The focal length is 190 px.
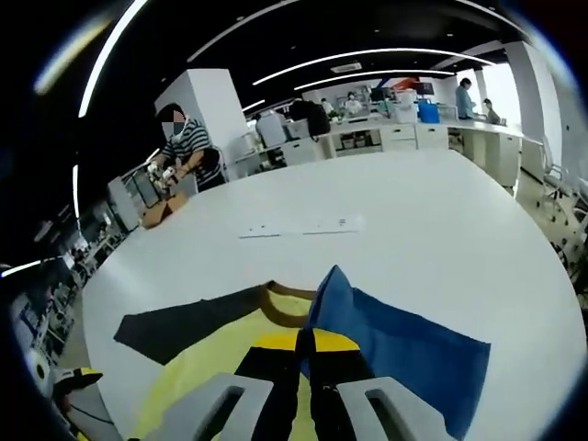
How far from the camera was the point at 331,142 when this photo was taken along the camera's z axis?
102.57 inches

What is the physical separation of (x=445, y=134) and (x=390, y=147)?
2.275 feet

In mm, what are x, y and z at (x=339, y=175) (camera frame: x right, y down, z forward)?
(135, -219, 658)

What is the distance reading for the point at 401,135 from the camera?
168.1 centimetres

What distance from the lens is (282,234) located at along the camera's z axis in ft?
1.458

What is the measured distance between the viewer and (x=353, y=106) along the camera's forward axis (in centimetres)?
437.4

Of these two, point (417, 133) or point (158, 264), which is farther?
point (417, 133)

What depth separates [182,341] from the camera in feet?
0.819

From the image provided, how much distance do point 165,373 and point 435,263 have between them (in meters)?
0.453

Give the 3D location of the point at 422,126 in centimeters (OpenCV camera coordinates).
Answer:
(126.7, -117.2, 150.9)

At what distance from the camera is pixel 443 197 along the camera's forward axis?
14.89 inches

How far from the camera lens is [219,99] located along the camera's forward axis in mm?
2369

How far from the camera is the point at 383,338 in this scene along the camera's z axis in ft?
0.599

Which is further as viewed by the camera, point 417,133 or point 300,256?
point 417,133

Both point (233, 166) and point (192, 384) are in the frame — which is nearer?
point (192, 384)

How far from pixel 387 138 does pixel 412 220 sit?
1.902m

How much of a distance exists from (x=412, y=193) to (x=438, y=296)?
0.311 meters

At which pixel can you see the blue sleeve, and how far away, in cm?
[404, 344], 16.7 cm
